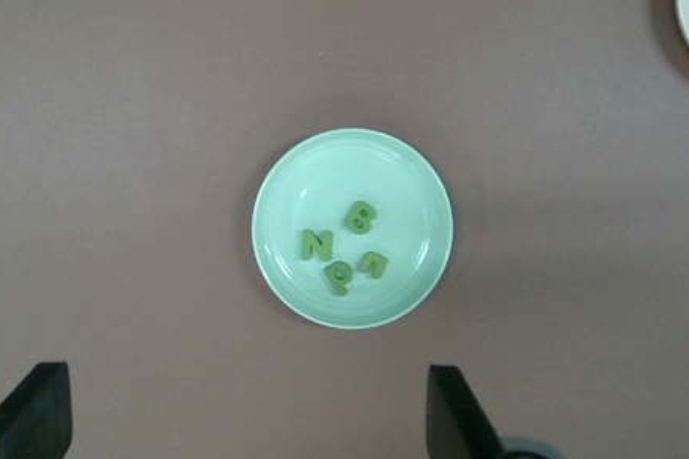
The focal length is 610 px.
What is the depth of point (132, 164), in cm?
62.7
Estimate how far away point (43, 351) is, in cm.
62.6
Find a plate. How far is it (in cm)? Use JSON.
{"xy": [353, 186], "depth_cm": 62.8}
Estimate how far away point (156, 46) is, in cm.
62.7
